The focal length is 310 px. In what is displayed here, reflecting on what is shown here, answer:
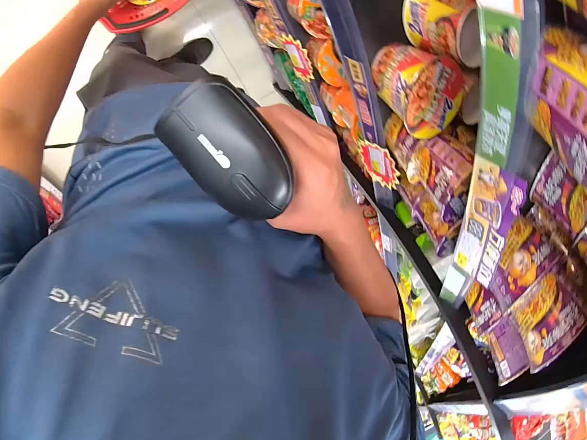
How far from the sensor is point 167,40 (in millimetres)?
898

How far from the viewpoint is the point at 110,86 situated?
37.5 centimetres

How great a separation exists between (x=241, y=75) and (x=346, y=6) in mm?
853

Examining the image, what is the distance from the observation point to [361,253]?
0.32 meters

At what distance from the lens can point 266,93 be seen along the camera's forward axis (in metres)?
1.22

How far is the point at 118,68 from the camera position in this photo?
390mm

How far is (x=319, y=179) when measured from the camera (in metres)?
0.23

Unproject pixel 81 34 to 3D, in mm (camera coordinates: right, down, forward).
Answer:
(-256, -243, 280)

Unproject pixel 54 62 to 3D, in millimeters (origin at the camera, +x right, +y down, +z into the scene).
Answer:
(-249, -176, 235)

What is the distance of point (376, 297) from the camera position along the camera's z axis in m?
0.36

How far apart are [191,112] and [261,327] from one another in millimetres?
143

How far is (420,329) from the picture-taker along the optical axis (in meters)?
1.20

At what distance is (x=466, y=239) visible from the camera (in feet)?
1.33

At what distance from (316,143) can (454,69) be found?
349 millimetres

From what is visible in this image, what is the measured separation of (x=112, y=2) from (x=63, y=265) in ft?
1.32

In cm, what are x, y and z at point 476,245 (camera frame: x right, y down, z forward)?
(26.7, 3.8, 39.4)
